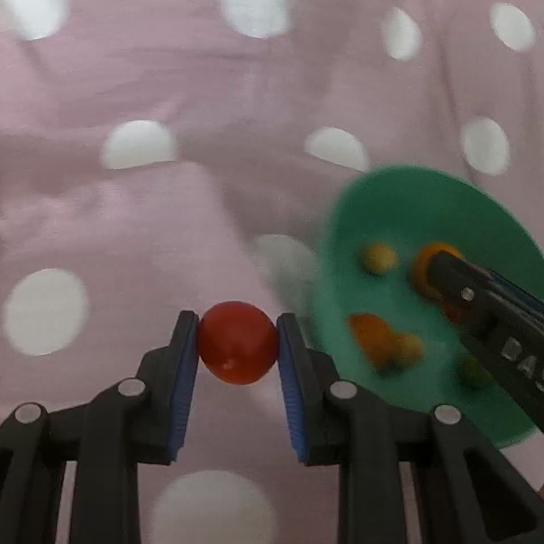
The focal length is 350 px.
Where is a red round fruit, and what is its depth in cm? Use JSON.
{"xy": [235, 337], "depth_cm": 10.5}
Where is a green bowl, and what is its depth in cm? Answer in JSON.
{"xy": [405, 209], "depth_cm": 25.5}
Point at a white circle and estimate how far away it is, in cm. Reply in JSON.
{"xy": [213, 521], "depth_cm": 14.1}
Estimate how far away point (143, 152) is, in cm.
31.1
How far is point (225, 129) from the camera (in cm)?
33.2
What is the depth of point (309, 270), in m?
0.254
